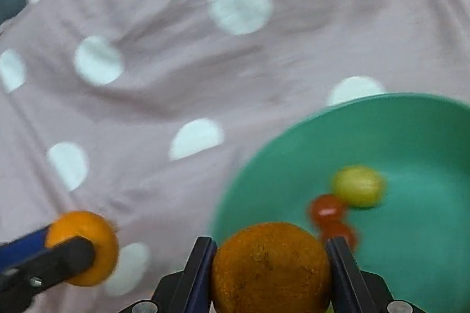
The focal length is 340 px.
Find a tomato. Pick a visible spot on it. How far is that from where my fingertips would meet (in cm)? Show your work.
Where the fingertips would meet: pixel (274, 250), depth ≈ 12.9 cm
Tomato: pixel (327, 208), depth ≈ 26.2 cm
Forward = object depth - fingertip depth = 26.2 - 12.9 = 13.3 cm
Right of the fingertips ≈ 4.2 cm
Down from the fingertips ≈ 0.4 cm
Distance = √(forward² + right² + down²) = √(13.3² + 4.2² + 0.4²) = 14.0 cm
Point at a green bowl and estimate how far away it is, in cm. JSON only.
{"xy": [455, 233], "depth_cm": 21.8}
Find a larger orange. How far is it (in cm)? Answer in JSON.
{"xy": [78, 223], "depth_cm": 16.5}
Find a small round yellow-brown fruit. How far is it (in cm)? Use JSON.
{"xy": [272, 274], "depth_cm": 9.6}
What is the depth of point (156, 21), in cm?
37.5
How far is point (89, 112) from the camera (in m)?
0.434
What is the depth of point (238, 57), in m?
0.402
